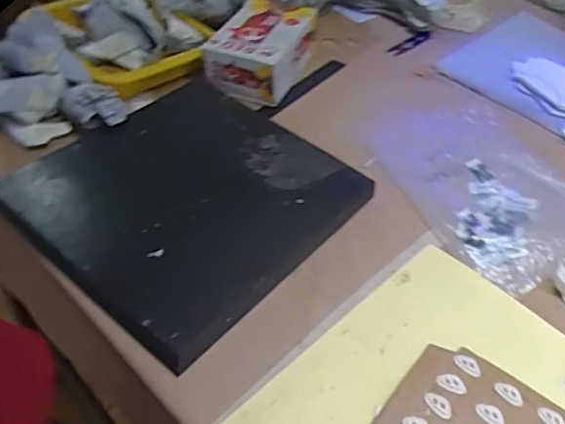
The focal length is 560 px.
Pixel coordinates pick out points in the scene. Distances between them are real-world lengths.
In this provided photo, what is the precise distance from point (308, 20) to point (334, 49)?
8.2 centimetres

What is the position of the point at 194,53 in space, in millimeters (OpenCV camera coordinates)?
(-114, -205, 724)

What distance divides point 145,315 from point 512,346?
0.339m

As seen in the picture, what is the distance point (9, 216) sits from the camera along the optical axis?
586mm

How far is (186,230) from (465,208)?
1.025 feet

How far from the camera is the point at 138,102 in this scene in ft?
2.368

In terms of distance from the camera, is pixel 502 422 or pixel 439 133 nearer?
pixel 502 422

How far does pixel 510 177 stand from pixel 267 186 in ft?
0.970

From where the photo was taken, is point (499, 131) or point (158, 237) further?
point (499, 131)

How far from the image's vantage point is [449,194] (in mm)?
637

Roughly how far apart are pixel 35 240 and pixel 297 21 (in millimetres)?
433

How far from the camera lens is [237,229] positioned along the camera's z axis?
56.8 centimetres

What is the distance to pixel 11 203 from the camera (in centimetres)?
59.4

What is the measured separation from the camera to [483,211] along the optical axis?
0.627 metres

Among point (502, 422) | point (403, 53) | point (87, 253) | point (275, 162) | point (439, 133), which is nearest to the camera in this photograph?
point (502, 422)

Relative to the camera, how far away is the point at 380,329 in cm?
52.1

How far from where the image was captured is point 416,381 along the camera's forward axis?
0.483 metres

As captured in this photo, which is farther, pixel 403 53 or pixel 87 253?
pixel 403 53

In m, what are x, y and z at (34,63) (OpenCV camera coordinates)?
(-0.296, -0.177, 0.684)

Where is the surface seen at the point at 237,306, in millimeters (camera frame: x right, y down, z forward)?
(-41, 87, 512)

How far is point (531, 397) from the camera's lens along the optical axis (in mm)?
476

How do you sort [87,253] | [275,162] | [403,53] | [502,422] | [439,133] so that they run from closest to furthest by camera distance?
[502,422] → [87,253] → [275,162] → [439,133] → [403,53]

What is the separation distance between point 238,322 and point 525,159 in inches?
16.31
